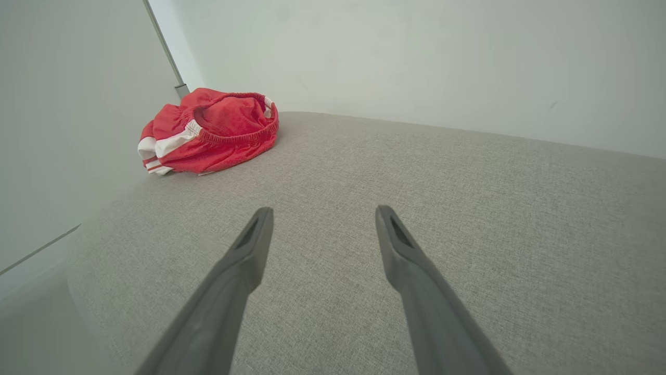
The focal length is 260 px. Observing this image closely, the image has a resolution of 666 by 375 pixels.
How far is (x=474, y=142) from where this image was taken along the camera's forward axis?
0.329 meters

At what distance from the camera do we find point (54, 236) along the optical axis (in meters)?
0.793

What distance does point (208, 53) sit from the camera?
89.3 centimetres

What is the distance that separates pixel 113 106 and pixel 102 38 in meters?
0.208

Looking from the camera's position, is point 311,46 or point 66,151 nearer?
point 311,46

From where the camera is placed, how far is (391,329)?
0.559 ft

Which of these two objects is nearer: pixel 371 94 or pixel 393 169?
pixel 393 169

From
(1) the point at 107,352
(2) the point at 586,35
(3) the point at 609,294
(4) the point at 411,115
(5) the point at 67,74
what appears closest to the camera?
(3) the point at 609,294

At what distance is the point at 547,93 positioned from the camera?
42.0cm

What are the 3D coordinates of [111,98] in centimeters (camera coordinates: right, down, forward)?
(-75.2, -37.1, 81.7)

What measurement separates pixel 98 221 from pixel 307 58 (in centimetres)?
58.6

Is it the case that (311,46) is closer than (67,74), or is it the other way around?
(311,46)

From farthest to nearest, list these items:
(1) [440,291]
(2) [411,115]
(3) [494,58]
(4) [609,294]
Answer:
(2) [411,115] > (3) [494,58] > (4) [609,294] > (1) [440,291]

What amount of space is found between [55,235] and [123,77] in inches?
22.67

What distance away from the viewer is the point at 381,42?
536 millimetres

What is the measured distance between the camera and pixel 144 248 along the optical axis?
0.970 ft

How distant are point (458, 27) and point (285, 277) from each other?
1.699ft

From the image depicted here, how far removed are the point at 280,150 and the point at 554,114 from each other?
477 mm

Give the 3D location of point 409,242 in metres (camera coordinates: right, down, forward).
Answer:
(0.027, 0.012, 0.090)

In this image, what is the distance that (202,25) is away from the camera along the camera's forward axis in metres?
0.828

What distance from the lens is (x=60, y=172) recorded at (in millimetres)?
766

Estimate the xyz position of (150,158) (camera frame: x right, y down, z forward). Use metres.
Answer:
(-0.294, -0.080, 0.396)

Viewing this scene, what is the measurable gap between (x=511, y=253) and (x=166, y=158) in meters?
0.422
